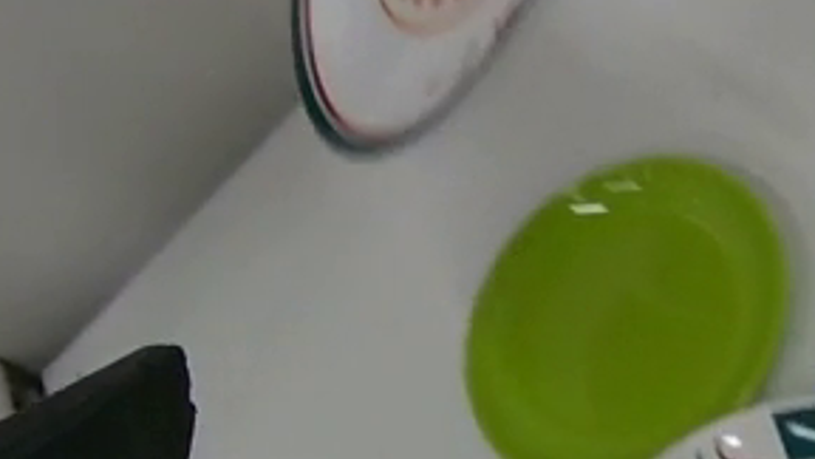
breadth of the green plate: 0.15 m
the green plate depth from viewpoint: 0.48 m
